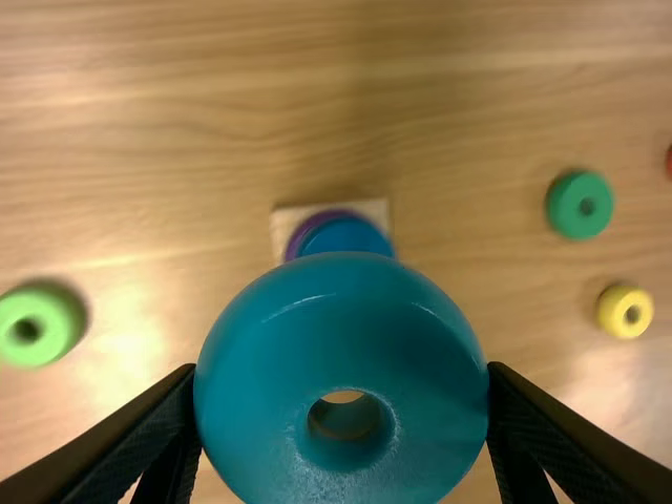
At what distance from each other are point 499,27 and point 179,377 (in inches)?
13.95

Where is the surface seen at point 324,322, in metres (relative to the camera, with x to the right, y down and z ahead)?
(-0.003, 0.013, 0.074)

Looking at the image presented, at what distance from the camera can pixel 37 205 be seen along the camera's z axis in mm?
266

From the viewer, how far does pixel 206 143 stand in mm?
285

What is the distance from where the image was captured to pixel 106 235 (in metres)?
0.278

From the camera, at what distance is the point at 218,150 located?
0.944 ft

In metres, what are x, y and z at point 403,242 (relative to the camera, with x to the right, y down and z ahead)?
(0.051, -0.006, 0.328)

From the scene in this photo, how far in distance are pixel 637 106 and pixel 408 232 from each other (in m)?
0.243

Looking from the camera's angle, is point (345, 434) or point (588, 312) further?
point (588, 312)

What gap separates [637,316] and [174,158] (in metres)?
0.412

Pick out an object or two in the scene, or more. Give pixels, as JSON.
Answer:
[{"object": "light green ring", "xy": [61, 324]}, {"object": "light blue ring", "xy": [336, 324]}]

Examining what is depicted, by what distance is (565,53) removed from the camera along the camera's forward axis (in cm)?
34.0

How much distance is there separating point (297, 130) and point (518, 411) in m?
0.262

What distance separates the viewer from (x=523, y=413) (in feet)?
0.225

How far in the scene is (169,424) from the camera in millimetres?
65

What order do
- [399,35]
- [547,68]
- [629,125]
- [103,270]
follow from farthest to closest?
[629,125] → [547,68] → [399,35] → [103,270]

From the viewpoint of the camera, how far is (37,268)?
0.888ft

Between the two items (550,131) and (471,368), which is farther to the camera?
(550,131)
